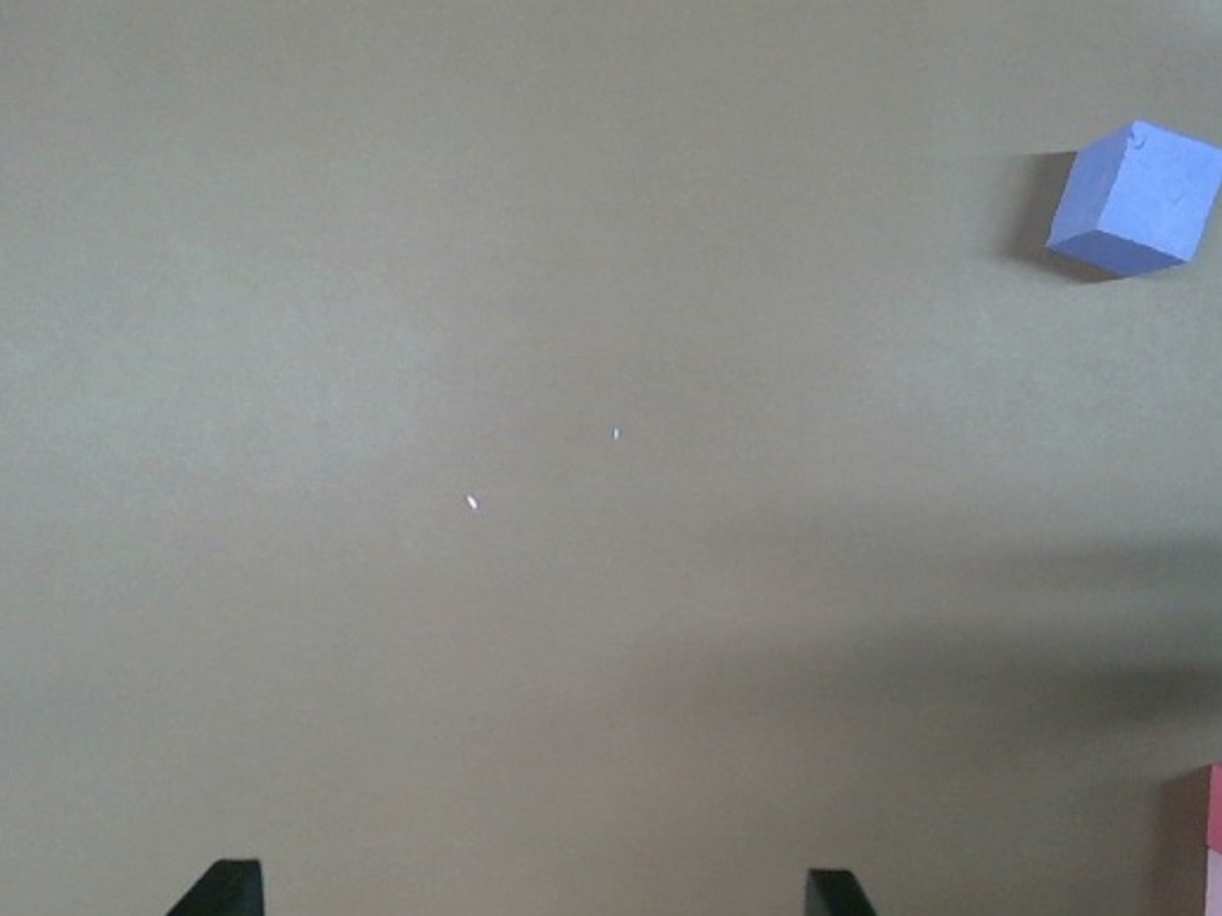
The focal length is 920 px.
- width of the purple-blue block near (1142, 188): 8 cm
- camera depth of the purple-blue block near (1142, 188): 51 cm
